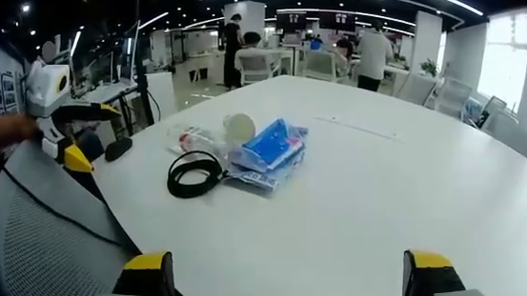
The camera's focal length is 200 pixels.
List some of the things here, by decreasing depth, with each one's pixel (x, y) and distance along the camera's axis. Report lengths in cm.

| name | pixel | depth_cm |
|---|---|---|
| white office chair | [255, 68] | 271.7 |
| green potted plant | [429, 67] | 245.0 |
| white office chair | [320, 65] | 231.7 |
| white office chair | [416, 88] | 128.0 |
| blue plastic package | [263, 162] | 34.5 |
| coiled black cable | [216, 174] | 34.2 |

